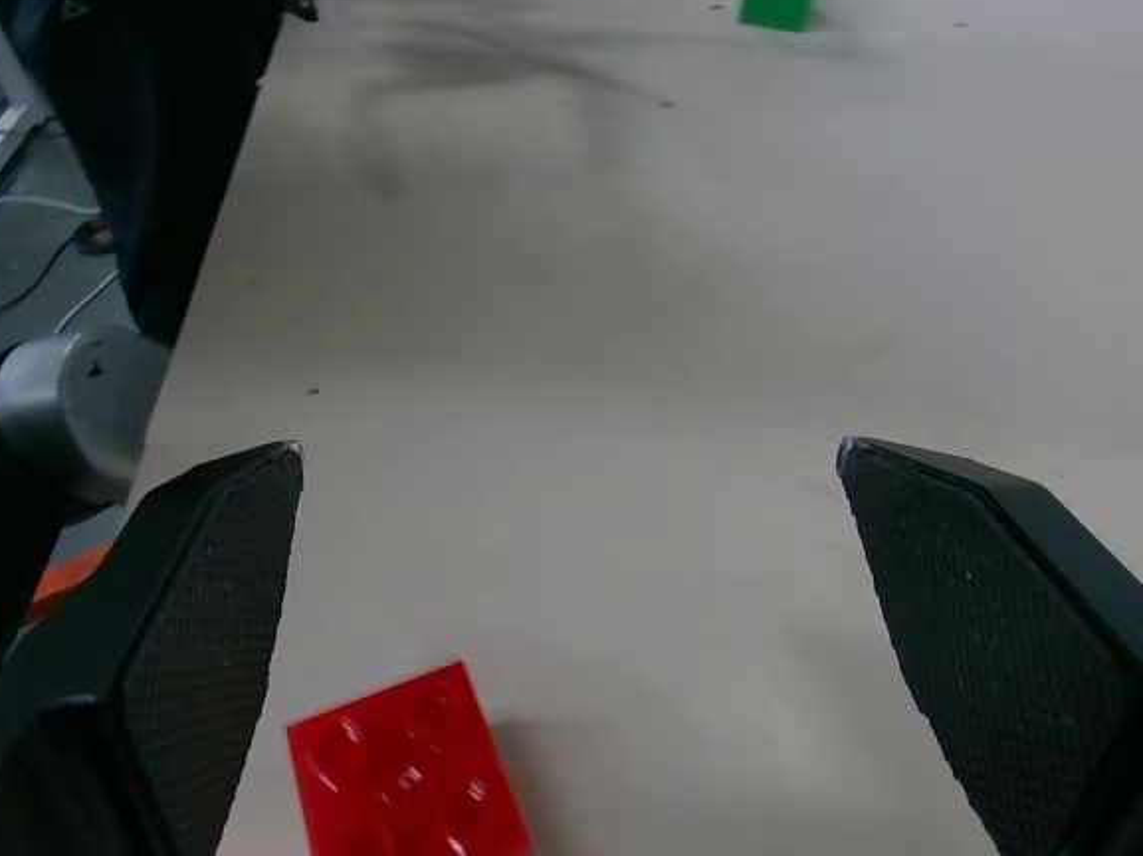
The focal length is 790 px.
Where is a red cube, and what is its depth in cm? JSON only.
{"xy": [405, 763], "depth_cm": 11.4}
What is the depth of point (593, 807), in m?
0.128
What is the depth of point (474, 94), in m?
0.313
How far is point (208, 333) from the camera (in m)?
0.228
